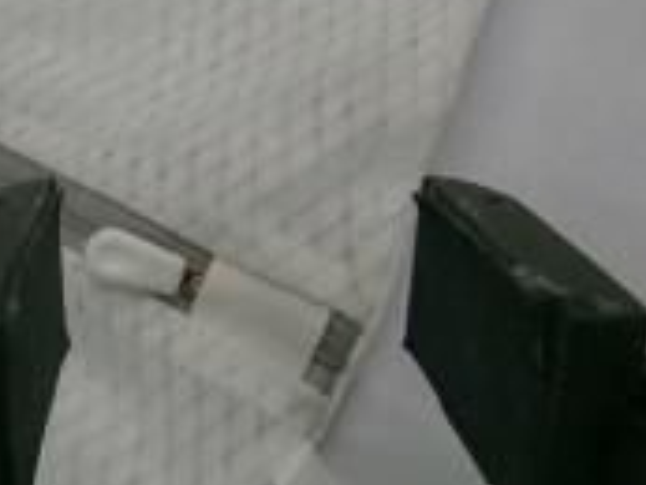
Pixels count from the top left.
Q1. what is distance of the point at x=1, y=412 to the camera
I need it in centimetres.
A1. 7.0 cm

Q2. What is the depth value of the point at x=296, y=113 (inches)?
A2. 7.0 in

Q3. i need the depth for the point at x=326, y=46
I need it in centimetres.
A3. 18.4 cm

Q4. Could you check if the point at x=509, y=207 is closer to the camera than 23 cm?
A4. Yes

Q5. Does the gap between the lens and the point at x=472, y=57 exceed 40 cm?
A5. No

